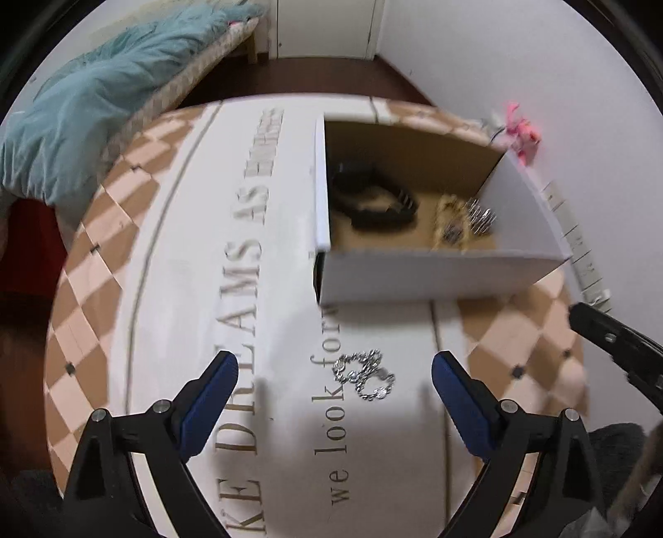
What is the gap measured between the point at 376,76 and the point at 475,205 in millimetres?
1909

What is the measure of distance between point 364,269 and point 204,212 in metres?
0.16

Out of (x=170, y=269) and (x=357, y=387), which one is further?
(x=170, y=269)

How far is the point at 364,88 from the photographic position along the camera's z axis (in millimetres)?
1269

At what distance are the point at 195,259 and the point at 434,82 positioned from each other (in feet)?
5.12

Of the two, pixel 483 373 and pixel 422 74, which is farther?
pixel 422 74

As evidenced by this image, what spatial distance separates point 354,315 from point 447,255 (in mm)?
77

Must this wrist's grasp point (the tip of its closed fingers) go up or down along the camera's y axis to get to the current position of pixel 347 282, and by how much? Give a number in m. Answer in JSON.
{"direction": "up", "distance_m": 0.034}

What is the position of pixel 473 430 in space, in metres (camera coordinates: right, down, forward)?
(0.049, 0.052, 0.068)

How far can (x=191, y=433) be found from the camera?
0.206ft

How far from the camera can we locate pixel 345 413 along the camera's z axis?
0.14 meters

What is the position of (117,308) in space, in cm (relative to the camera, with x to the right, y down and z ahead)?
(-17.6, 2.2, 15.1)

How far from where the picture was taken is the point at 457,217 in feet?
0.71

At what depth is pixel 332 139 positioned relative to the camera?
0.17 m

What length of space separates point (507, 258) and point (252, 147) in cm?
25.7

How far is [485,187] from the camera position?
0.21 meters

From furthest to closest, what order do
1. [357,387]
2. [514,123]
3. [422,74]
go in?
[422,74] → [514,123] → [357,387]

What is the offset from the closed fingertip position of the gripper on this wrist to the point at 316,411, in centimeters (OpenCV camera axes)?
(-1.0, 4.5, 1.0)

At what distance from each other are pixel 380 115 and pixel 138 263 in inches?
13.33

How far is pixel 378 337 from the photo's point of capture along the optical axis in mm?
165

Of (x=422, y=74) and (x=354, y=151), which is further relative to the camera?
(x=422, y=74)

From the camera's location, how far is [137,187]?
0.21m

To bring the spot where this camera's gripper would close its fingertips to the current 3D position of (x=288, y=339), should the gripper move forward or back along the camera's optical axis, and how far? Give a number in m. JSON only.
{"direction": "forward", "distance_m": 0.028}

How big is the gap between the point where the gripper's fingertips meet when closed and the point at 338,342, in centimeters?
3.1

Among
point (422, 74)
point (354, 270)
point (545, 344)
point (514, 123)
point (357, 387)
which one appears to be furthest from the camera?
point (422, 74)

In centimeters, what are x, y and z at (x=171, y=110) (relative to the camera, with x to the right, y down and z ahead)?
(-41.1, -43.5, 43.6)

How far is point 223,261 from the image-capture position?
0.584 feet
